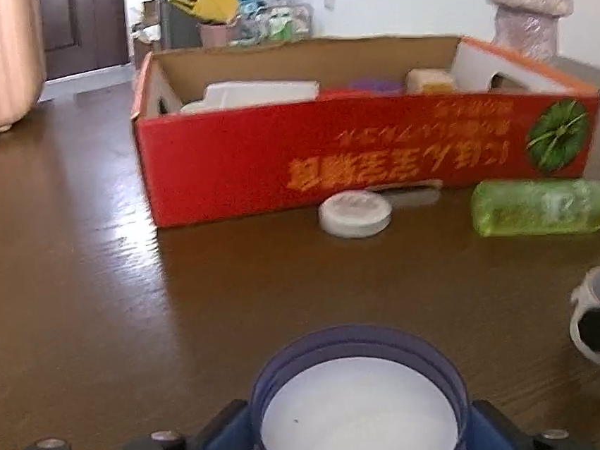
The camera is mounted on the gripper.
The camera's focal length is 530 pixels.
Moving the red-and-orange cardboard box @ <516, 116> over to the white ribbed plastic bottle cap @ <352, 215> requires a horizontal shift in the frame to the left.
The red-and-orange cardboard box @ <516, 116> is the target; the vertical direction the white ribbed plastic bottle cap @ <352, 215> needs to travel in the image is up.
